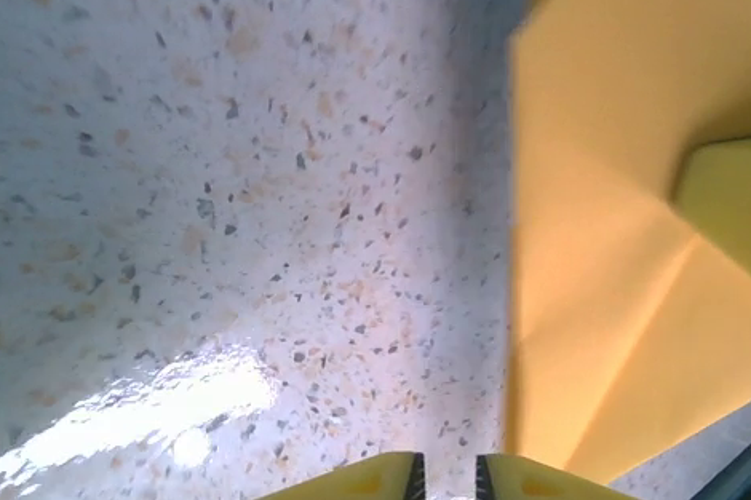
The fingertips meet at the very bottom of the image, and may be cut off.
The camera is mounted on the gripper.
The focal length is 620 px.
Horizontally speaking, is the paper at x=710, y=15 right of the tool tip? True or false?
true
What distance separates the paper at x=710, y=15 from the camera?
118 mm from the camera.
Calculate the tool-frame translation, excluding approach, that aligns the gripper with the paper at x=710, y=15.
The gripper should go 49 mm right and 60 mm up.
